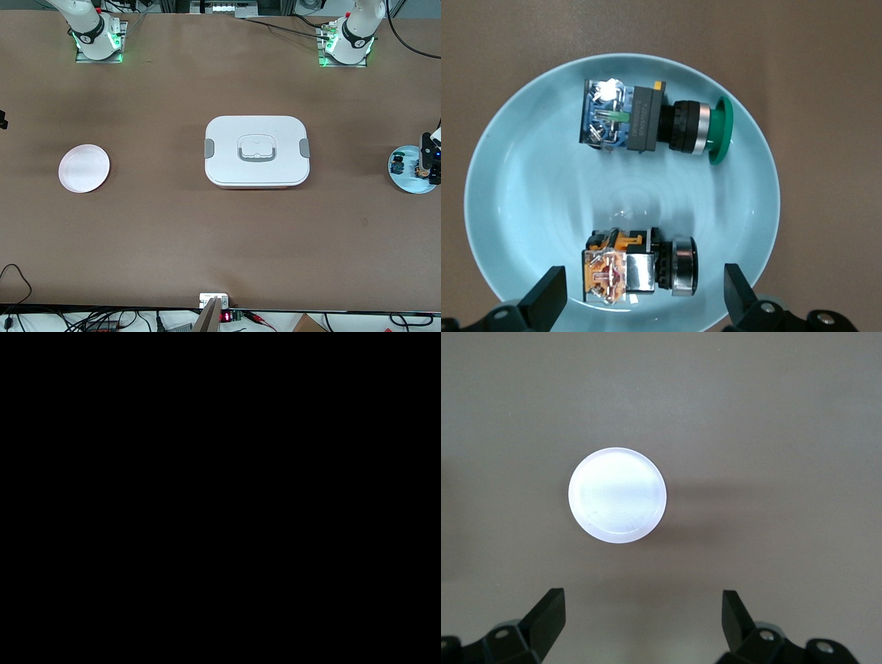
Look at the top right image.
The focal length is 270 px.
The green cap near (721, 130) sits 14.3 cm from the camera.
For the tool tip to get to the orange switch near (640, 266), move it 0.3 cm left, 0.7 cm up and 1.0 cm back.
The planar move that aligns the end effector with the light blue plate near (510, 138) is 7.9 cm left and 8.0 cm up.
Getting the TCP in line with the green cap near (721, 130) takes 4.1 cm right and 8.4 cm up.
